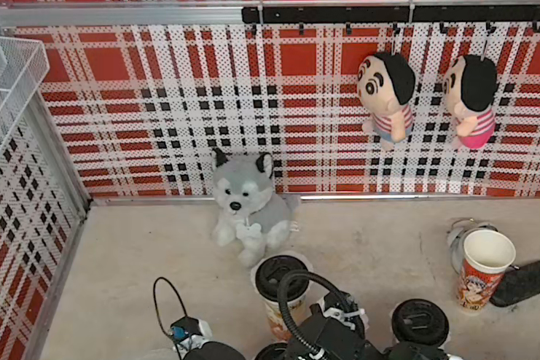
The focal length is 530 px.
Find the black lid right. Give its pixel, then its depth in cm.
(424, 316), 82.3 cm
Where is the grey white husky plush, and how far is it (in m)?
(254, 214), 1.050 m
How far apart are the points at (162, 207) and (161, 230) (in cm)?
9.0
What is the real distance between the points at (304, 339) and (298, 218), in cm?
66.0
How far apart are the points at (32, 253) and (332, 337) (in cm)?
78.3
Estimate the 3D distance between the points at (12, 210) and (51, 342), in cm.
26.2
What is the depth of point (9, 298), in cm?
99.7
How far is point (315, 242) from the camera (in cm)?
115.7
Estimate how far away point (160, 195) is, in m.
1.289
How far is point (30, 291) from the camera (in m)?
1.068
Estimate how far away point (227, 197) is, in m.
1.018
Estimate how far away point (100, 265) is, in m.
1.144
